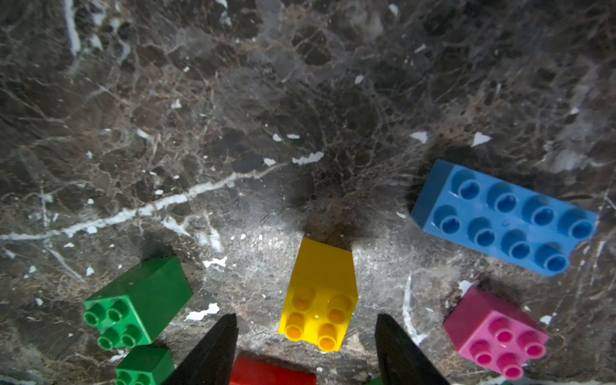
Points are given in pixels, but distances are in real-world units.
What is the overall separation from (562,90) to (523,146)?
0.081 feet

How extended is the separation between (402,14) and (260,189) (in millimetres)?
106

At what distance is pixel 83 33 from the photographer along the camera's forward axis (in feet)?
0.39

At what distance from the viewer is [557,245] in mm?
98

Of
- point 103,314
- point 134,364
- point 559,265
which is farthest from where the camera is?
point 134,364

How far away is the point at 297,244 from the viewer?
13.6 centimetres

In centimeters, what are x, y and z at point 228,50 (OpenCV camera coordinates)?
(-3.9, -7.0, 11.1)

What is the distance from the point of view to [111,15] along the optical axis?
4.48 inches

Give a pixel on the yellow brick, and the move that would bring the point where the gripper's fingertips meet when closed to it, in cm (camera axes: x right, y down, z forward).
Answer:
(320, 293), offset (0.6, -1.0, 0.4)

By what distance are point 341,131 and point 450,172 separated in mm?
54

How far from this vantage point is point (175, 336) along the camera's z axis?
6.84 inches

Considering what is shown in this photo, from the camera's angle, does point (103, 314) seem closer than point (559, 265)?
No

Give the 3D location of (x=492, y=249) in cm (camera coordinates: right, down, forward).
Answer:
(8.9, 2.3, 10.3)

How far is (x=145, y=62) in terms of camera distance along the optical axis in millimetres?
118

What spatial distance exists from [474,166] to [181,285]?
7.52 inches

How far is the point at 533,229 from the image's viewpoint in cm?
9.8

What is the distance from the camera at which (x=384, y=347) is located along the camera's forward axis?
8.7cm

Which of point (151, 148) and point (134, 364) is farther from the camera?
point (134, 364)
